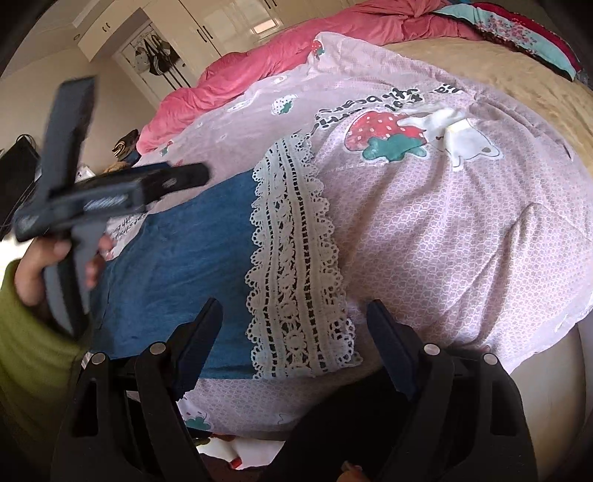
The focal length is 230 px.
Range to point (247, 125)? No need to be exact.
Approximately 40 cm.
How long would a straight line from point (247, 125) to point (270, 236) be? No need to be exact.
Around 33 cm.
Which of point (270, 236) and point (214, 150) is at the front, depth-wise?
Closer: point (270, 236)
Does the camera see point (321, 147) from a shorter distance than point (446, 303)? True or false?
false
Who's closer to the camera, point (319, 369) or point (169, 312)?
Point (319, 369) sits closer.
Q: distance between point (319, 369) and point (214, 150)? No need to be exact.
roughly 43 cm
